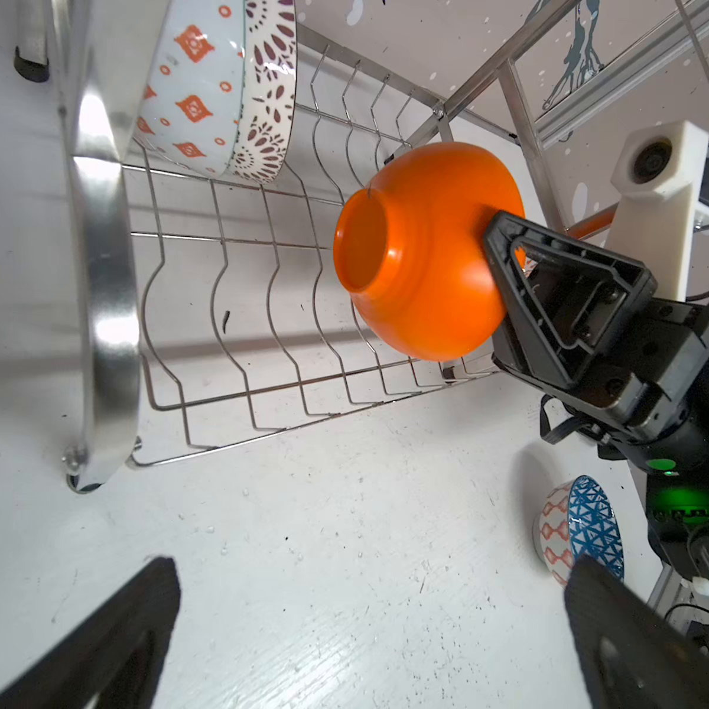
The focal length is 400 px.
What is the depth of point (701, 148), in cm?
19.3
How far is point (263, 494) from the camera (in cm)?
25.8
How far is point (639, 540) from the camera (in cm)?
59.8
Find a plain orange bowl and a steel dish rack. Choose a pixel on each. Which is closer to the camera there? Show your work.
Plain orange bowl: pixel (424, 257), depth ≈ 17.9 cm
Steel dish rack: pixel (99, 246), depth ≈ 9.7 cm
Depths: 9.7 < 17.9
Closer: steel dish rack
